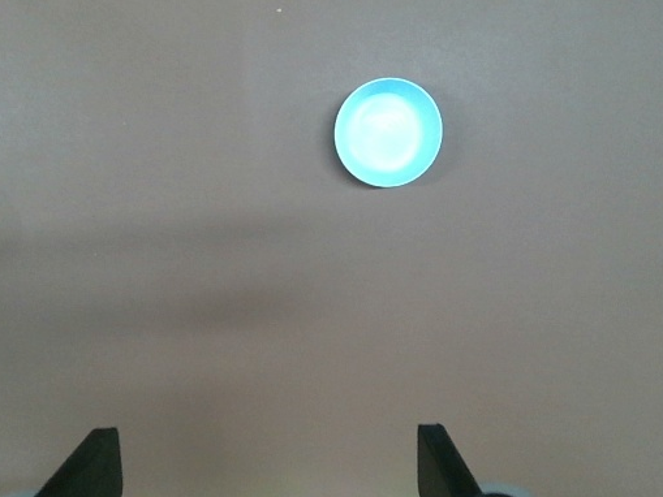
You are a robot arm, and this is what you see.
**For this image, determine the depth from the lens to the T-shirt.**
I'd need a view that shows the T-shirt, and this one doesn't.

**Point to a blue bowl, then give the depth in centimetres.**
(388,132), 60.8 cm

